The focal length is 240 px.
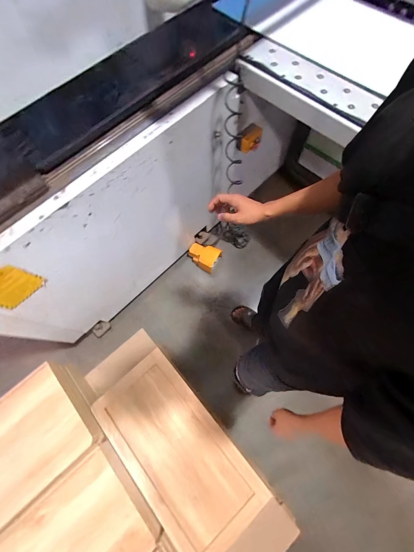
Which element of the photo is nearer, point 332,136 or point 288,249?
point 332,136

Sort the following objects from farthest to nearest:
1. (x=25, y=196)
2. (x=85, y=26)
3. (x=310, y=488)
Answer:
(x=310, y=488)
(x=25, y=196)
(x=85, y=26)

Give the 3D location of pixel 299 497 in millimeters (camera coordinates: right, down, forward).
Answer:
(460, 1101, 1179)

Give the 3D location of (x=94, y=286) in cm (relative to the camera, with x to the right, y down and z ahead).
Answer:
(-52.0, 4.8, 109.8)

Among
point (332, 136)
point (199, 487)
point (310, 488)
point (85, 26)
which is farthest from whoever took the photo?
point (310, 488)

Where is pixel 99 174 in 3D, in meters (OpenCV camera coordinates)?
(-0.329, -0.310, 0.728)

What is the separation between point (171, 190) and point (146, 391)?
90.4 cm

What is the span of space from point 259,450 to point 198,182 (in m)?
1.383

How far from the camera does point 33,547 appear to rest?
81.3 cm

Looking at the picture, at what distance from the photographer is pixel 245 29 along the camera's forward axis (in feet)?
2.546

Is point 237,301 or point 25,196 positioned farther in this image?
point 237,301

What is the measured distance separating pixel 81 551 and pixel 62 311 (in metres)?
0.831

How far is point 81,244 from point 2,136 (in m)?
0.355

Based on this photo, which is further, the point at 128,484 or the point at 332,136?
the point at 128,484

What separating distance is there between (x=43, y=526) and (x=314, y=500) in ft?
3.896

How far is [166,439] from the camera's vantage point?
1027mm

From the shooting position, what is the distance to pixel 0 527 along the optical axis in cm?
81.6

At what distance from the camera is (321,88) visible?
72.4cm

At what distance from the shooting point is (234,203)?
60.3cm

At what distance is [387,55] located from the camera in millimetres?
994

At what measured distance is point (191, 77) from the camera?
30.96 inches

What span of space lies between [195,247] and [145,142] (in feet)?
2.486

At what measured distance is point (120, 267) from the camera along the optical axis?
1157mm
